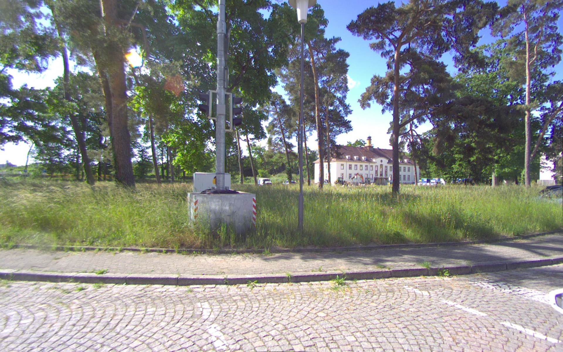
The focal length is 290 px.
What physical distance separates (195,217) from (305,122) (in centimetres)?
4765

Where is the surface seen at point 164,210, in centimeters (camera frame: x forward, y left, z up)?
(631, 262, -68)

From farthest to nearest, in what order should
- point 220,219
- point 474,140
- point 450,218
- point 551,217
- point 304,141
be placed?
point 304,141 → point 474,140 → point 551,217 → point 450,218 → point 220,219

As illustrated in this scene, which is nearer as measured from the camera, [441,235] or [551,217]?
[441,235]

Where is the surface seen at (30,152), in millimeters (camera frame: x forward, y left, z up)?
(68503, 59987, 5911)

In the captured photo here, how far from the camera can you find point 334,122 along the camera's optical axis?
179ft

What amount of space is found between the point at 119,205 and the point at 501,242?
31.4 feet

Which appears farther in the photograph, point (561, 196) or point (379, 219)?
point (561, 196)

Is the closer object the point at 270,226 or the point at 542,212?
the point at 270,226

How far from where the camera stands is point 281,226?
679cm

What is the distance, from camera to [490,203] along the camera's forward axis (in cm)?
918

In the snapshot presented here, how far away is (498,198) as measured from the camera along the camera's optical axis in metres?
8.99

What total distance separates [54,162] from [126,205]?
279ft

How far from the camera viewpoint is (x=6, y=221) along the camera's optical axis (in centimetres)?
688

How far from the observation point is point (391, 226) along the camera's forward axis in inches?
282

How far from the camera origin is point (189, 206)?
611 centimetres

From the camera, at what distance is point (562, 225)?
29.8 feet

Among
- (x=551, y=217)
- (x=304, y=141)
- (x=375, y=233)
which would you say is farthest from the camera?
(x=304, y=141)

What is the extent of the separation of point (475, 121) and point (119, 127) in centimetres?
1575

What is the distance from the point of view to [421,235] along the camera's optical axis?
692 centimetres

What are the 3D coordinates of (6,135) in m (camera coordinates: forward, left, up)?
(15.58, 14.99, 2.21)

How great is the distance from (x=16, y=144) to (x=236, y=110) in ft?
51.4

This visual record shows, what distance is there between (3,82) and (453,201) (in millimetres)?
22457
